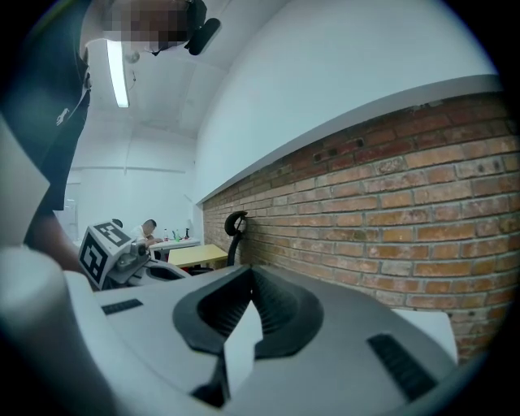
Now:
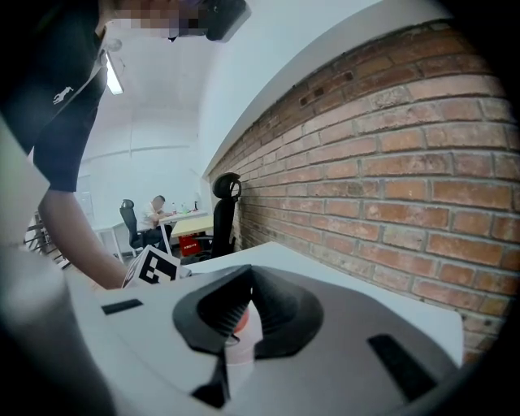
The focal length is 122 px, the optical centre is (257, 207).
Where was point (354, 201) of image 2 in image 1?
[359, 244]
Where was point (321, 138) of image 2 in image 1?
[332, 192]
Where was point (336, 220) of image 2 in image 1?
[344, 259]
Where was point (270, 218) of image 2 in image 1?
[279, 256]
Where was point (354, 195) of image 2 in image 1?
[359, 240]
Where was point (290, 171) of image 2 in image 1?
[302, 215]
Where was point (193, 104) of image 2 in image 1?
[193, 130]
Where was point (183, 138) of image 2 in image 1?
[180, 163]
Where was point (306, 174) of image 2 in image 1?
[318, 220]
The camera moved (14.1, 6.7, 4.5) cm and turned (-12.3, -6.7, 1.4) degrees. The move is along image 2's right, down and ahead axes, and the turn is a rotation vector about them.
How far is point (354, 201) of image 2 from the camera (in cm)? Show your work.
Match in image 1: (359, 244)
Lens distortion: too large to triangulate
Depth: about 29.0 cm
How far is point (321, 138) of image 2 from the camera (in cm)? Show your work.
Match in image 1: (332, 192)
Lens distortion: too large to triangulate
Depth: about 34.6 cm
